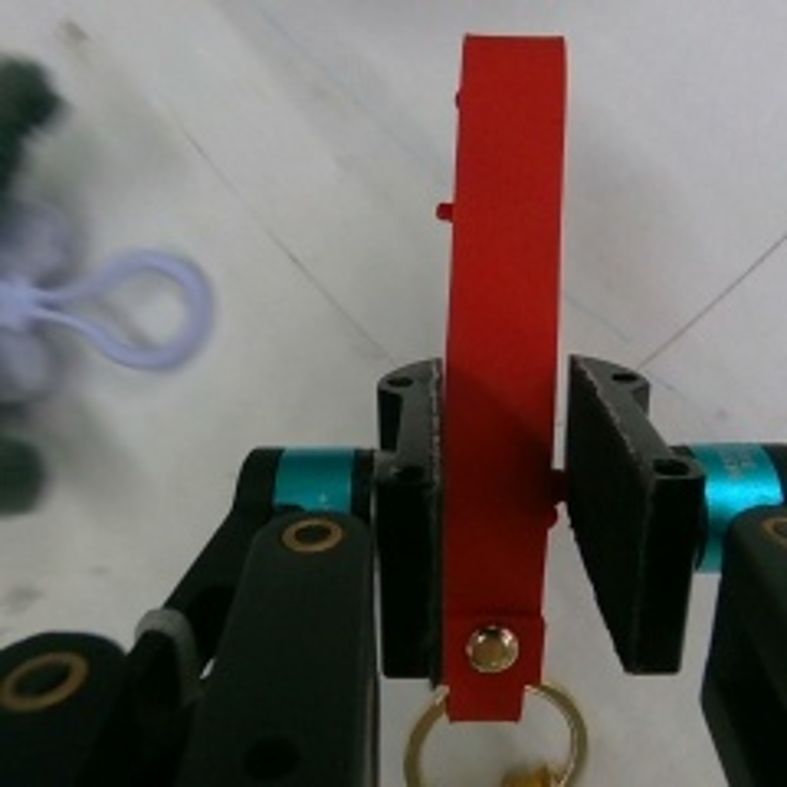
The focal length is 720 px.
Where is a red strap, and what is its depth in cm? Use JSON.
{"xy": [506, 204], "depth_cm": 8.6}
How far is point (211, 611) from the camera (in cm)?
7.0
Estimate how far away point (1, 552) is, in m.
0.164
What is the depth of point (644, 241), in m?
0.147
